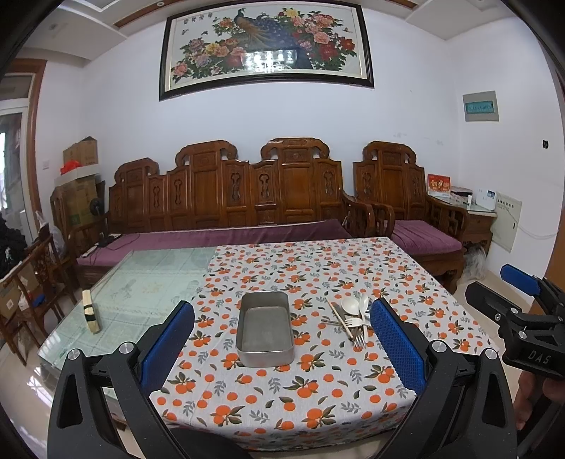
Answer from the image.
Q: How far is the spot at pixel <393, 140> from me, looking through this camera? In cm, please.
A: 153.6 centimeters
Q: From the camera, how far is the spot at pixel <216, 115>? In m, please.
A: 1.468 meters
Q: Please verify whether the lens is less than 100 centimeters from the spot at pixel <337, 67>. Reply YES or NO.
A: NO
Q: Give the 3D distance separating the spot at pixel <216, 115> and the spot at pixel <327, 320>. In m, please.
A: 1.648 meters
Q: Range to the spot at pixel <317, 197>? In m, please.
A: 1.615 meters
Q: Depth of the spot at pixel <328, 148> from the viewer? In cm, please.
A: 155.0 centimeters
